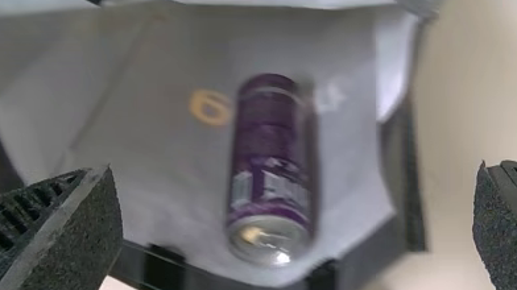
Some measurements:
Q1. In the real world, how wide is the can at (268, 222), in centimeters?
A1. 5.5 centimeters

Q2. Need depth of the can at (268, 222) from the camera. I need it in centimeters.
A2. 33.8 centimeters

